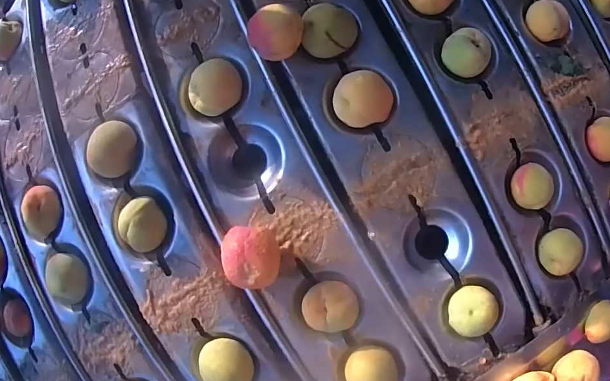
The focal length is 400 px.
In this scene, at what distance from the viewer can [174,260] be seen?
1.402 feet

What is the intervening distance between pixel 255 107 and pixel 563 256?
1.318 ft

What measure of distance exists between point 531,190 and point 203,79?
0.392 meters

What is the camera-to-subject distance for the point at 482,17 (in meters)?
0.428

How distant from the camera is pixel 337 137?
1.430 ft

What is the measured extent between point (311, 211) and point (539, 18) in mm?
376

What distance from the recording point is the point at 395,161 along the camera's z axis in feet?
1.406

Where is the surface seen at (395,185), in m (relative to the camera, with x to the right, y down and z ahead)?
(0.099, -0.006, 0.427)

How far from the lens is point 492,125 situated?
42.4cm

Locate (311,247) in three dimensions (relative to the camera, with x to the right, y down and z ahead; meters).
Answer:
(0.006, 0.061, 0.429)

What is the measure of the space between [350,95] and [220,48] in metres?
0.164

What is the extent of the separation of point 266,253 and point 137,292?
17.9 cm

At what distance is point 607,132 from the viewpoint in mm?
400

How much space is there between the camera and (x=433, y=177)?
16.85 inches

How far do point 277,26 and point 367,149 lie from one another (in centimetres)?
16.5

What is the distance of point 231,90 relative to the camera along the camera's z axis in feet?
1.425

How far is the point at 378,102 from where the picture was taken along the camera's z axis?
419mm

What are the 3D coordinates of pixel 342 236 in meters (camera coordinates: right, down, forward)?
(0.040, 0.049, 0.427)
